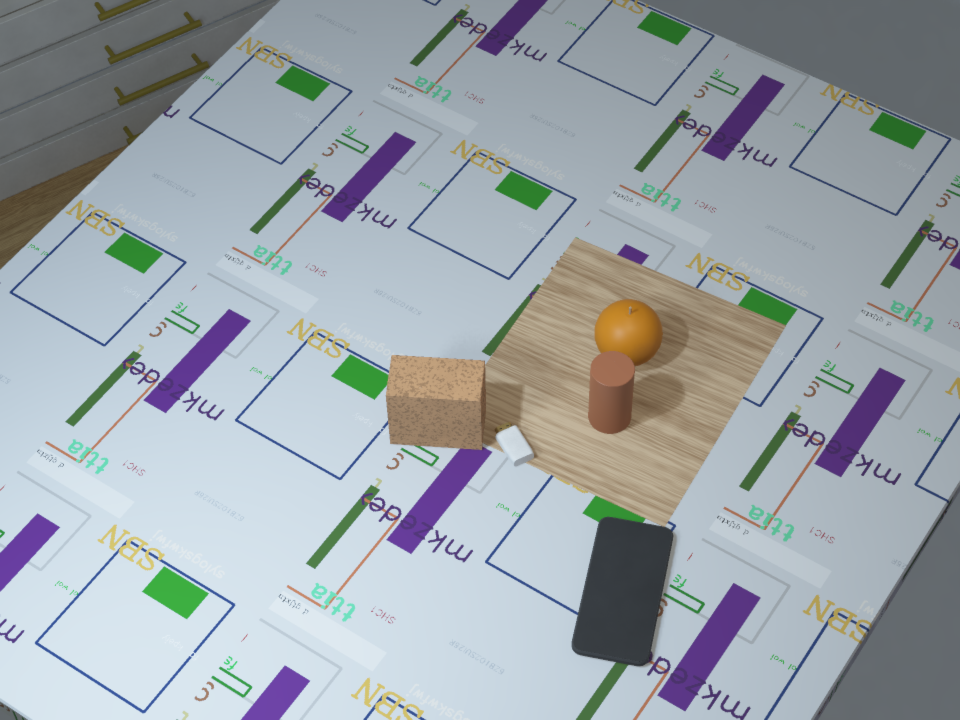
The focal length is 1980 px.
How far into the scene is the cylinder near (611,392), counting from the camera?
6.5 ft
From this vantage point, how far off is the spot at (90,577)?
6.4 ft
I want to know how far the box near (436,402) is from the camera.
6.5 ft
Depth to the plug near (513,444), please.
6.7 ft
Which one is deeper in the image, the spot at (261,182) or the phone near (622,591)?
the spot at (261,182)
Report the depth value at the spot at (557,700).
6.1 ft
Find the depth of the spot at (599,622).
6.3 ft
